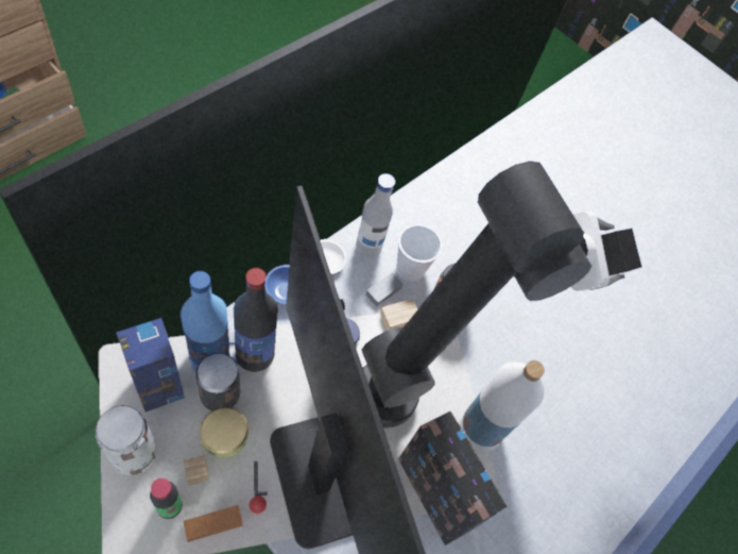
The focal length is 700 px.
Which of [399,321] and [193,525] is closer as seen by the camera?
[193,525]

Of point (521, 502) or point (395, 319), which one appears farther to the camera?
point (395, 319)

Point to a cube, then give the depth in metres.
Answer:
[195,470], 1.193 metres

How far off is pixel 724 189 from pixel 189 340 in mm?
1376

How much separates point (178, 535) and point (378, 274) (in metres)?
0.64

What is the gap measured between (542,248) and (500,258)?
0.230 ft

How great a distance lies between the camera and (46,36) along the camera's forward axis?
2.24 metres

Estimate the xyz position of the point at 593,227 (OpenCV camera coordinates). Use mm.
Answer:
(338, -75, 1043)

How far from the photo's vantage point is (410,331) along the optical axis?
1.10 meters

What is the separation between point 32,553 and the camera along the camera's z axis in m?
1.88

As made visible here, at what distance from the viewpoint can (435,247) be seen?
1441 millimetres

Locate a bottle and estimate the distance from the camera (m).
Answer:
(503, 404), 1.120 m

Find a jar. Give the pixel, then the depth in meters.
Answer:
(125, 439), 1.089 meters

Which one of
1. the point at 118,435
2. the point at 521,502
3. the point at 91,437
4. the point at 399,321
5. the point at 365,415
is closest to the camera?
the point at 365,415

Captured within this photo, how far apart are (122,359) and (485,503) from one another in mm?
711

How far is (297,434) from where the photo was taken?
4.183 feet

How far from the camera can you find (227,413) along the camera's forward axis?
4.103 ft

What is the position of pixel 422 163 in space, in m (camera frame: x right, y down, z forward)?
(0.183, -0.391, 2.396)

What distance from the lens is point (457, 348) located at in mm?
1421

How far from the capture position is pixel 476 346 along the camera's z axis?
56.32 inches

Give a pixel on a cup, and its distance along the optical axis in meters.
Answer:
(416, 248), 1.488 meters
